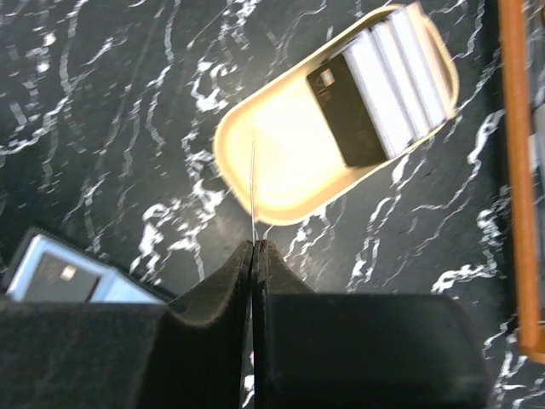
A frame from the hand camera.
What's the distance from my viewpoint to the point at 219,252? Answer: ~31.4 cm
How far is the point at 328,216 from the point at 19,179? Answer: ~27.6 cm
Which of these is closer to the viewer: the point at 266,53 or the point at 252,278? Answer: the point at 252,278
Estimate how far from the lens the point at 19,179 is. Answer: ~29.0 cm
